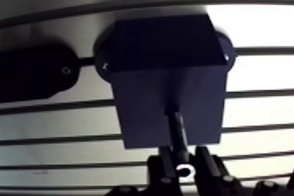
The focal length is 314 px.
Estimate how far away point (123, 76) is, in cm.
19.3
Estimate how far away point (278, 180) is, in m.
0.393
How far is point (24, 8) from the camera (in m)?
0.231
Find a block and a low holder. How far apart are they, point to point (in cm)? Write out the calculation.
Block: at (167, 77), depth ≈ 19.2 cm
Low holder: at (26, 73), depth ≈ 26.0 cm
Gap across the image ≈ 11.4 cm
Depth gap = 26.0 − 19.2 = 6.8 cm
Straight-line distance = √(gap across the image² + depth gap²) = √(11.4² + 6.8²) = 13.3 cm
